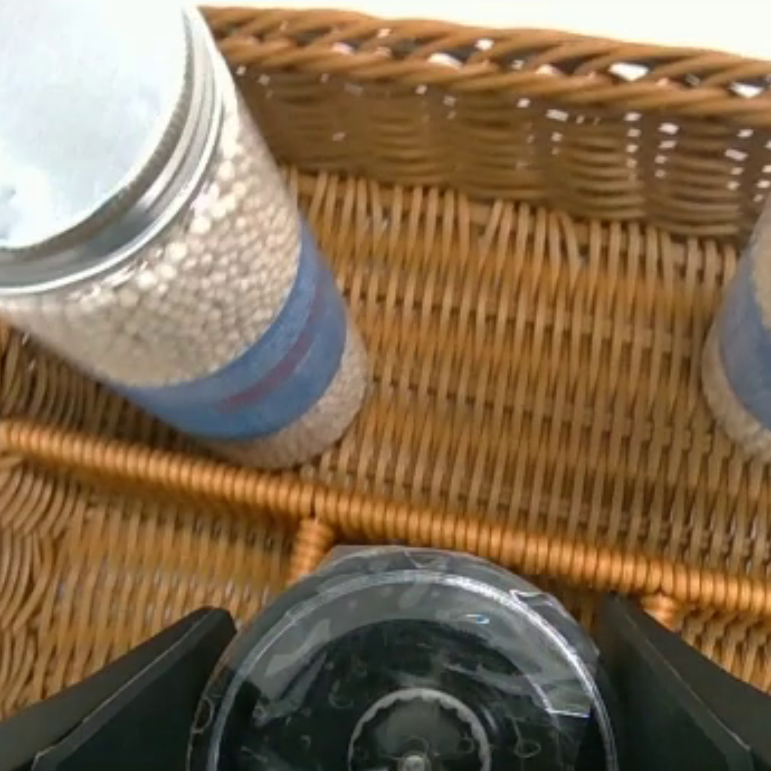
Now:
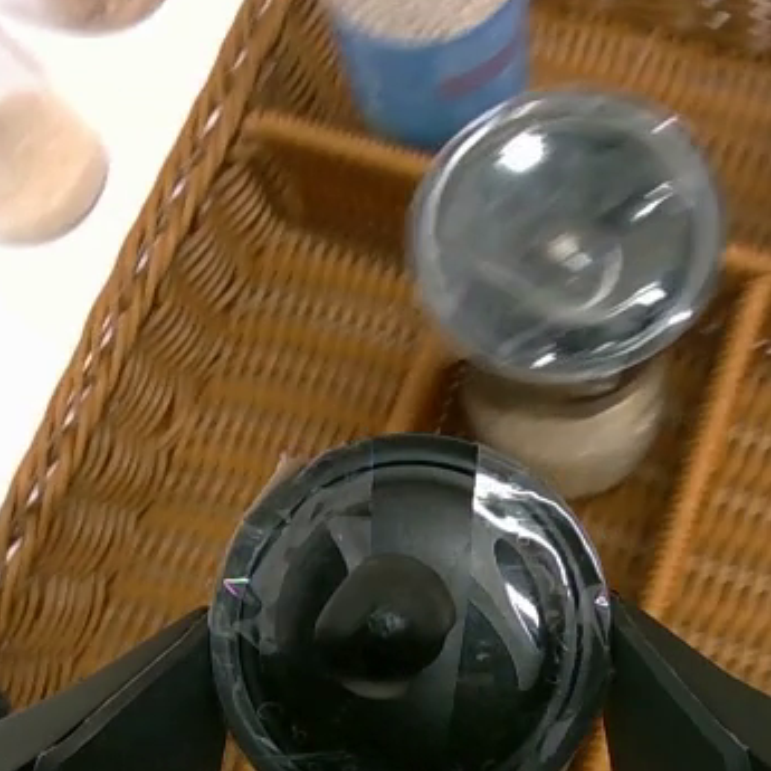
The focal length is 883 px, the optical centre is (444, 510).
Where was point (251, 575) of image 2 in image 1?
moved
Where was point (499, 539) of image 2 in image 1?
moved
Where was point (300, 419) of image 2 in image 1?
hidden
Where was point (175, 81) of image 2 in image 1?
out of view
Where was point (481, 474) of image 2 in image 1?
moved
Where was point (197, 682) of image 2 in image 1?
on the gripper
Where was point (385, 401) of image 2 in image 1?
hidden
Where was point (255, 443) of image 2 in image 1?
out of view
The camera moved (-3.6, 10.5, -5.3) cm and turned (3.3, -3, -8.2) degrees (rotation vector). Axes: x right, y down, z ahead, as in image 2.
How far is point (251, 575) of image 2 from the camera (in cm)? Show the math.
Match in image 1: it moved, so can't triangulate
Estimated depth ~ 13.6 cm
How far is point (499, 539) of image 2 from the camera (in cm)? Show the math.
Match in image 1: it moved, so can't triangulate
Estimated depth ~ 13.3 cm
